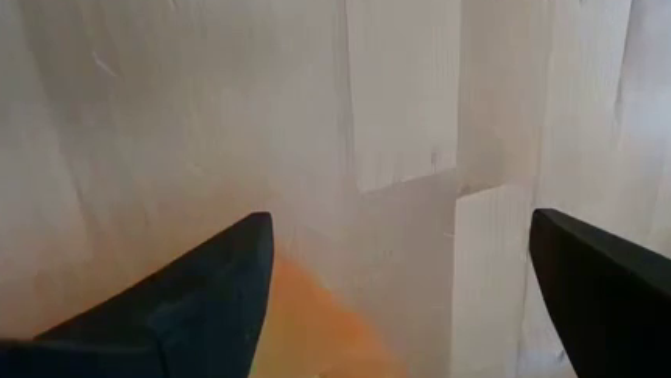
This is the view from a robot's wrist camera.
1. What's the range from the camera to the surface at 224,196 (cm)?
18.0
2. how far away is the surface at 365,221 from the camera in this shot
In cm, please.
20.9
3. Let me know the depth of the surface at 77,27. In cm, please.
14.2
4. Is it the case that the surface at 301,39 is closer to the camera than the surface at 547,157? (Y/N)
Y
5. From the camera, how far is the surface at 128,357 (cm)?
5.4
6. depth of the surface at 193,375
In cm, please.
7.0
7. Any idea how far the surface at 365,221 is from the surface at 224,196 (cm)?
5.9
